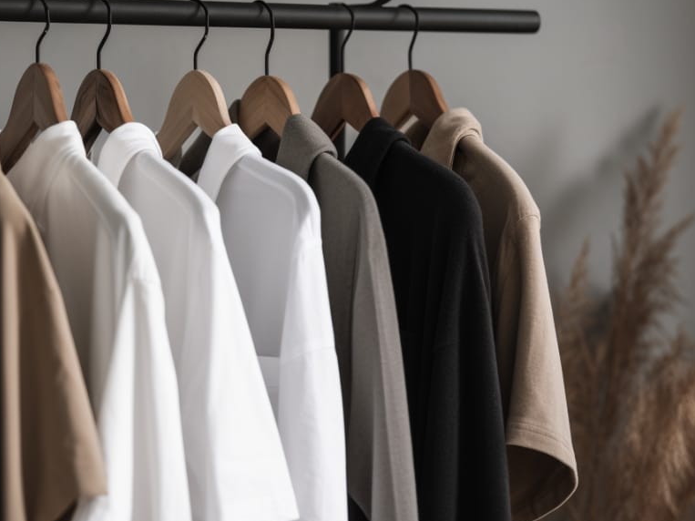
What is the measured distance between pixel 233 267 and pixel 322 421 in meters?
0.25

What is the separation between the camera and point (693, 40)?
247 cm

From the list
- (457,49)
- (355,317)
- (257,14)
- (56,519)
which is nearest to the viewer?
(56,519)

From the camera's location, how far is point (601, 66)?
2.39 m

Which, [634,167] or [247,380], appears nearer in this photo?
[247,380]

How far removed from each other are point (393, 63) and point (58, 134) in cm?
108

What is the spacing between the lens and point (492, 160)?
1.36 metres

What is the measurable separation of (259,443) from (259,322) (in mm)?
217

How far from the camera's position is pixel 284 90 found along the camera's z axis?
1381 mm

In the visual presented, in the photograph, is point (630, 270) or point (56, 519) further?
point (630, 270)

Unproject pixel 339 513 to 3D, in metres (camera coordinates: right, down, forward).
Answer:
(-0.01, 0.26, 1.15)

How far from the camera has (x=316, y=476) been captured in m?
1.15

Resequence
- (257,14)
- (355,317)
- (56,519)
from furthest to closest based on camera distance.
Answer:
(257,14) → (355,317) → (56,519)

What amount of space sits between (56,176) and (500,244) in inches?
20.2

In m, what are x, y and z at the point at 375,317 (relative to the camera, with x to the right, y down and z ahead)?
(0.03, 0.06, 1.19)

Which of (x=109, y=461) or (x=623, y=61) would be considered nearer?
(x=109, y=461)

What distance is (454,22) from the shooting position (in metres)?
1.57

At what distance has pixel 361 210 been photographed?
4.01 ft

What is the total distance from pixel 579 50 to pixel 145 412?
1.57 metres

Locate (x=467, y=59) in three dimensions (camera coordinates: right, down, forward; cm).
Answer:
(24, -40, 226)

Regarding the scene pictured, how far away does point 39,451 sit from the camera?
1037 millimetres

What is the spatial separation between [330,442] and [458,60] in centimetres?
127

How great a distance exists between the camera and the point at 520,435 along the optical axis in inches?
49.1
